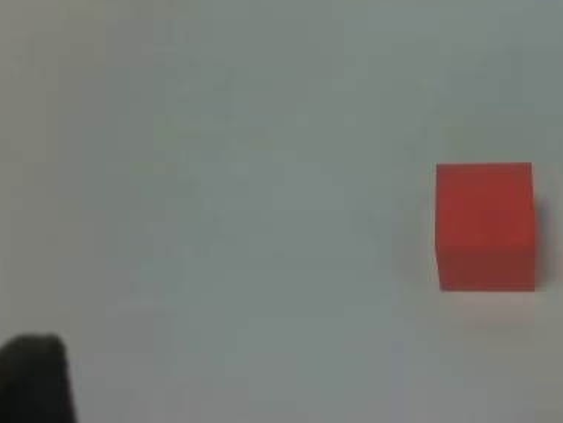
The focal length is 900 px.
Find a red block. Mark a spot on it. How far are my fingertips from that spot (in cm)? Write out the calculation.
Where the fingertips would meet: pixel (365, 365), depth ≈ 12.0 cm
Red block: pixel (484, 239), depth ≈ 36.4 cm
Forward = object depth − fingertip depth = 36.4 − 12.0 = 24.4 cm
Right of the fingertips ≈ 5.3 cm
Down from the fingertips ≈ 1.0 cm
Straight-line distance = √(forward² + right² + down²) = √(24.4² + 5.3² + 1.0²) = 25.0 cm
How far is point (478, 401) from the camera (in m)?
0.36
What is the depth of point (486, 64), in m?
0.47
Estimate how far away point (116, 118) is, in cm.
47.4
